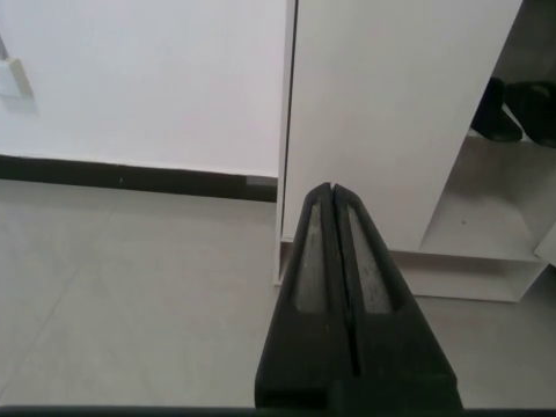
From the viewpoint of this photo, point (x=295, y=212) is 22.6 in away.
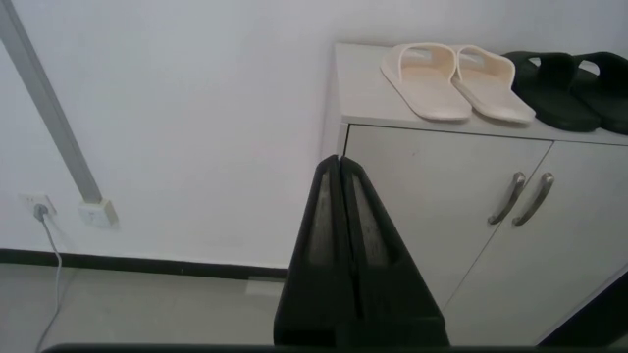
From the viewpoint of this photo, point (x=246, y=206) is 30.7 in away.
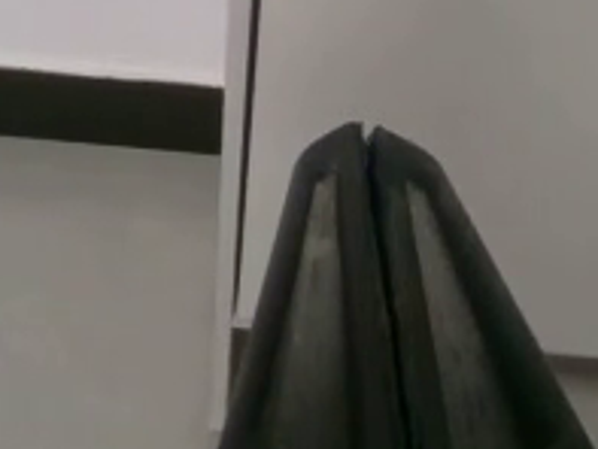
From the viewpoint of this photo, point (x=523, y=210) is 17.5 in away.
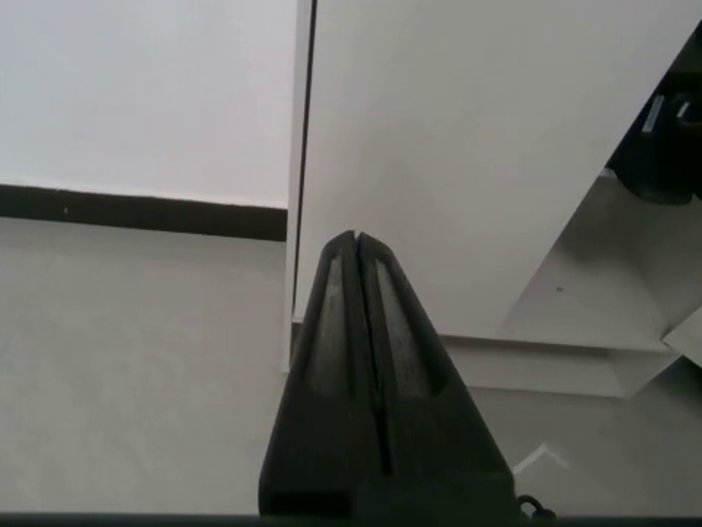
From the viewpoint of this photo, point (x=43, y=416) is 21.2 in away.
